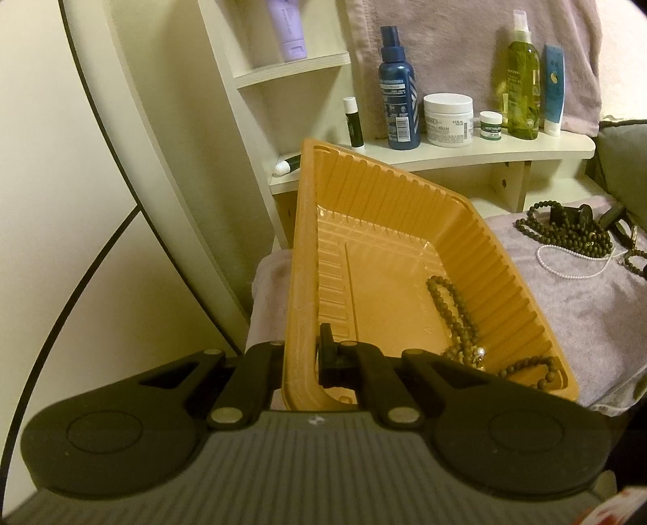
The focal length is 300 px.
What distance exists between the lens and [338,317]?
0.202m

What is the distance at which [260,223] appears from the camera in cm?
48.3

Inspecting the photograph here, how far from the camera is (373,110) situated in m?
0.341

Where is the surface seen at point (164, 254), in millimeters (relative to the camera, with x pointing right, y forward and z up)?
(-238, 435, 5)

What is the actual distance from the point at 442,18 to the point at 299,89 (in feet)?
0.675

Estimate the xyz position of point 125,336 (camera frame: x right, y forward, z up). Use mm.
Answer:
(-248, 327, -102)

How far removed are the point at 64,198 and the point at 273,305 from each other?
0.901 ft

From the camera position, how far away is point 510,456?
0.040 metres

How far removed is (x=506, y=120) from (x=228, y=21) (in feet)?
1.211

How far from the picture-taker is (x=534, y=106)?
27.3 centimetres

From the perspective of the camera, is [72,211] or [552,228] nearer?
[72,211]

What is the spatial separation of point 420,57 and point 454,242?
0.745 ft

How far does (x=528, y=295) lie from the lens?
20.1cm

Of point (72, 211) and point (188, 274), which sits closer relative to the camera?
point (72, 211)

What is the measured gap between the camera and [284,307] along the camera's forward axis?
0.310 m

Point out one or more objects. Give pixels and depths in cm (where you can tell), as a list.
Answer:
- green bottle (524, 77): 25.8 cm
- orange plastic tray (388, 210): 31.0 cm
- blue spray bottle (398, 89): 28.5 cm
- cream shelf (445, 158): 30.5 cm
- white jar (448, 119): 29.5 cm
- dark bead necklace (453, 311)

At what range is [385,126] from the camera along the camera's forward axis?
1.143 feet

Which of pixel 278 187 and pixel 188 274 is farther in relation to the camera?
pixel 188 274
